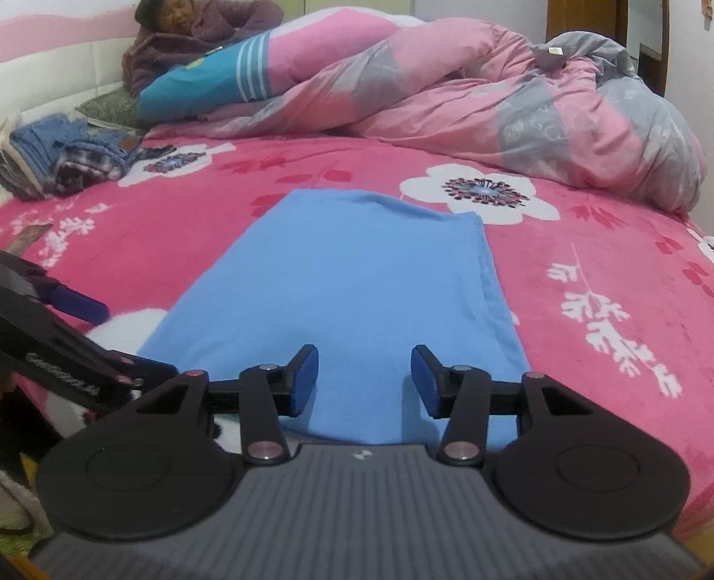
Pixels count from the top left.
Calculate the distance from the pink flowered blanket located at (602, 249) to the blue striped pillow located at (209, 84). In cm, please. Tell me briefly.
approx 87.3 centimetres
what is distance of the light blue garment located at (343, 277) to the camera
In cm, please. Answer in a sentence.
It's about 24.7 centimetres away.
Depth-wise, the person located at (192, 31) or the pink flowered blanket located at (602, 249): which comes first? Answer in a sentence.
It's the pink flowered blanket.
From the camera, how far is the point at (489, 151) in cm? Tell me briefly.
Maybe 58.3 centimetres.
How far off is the blue striped pillow located at (209, 84) from whoever took this picture in cm? Answer in a sentence.
It's about 66.1 centimetres away.
Find the distance between the point at (204, 241) and the camera. In cm, please. Tell me briefly.
Somewhere near 31.4 centimetres.
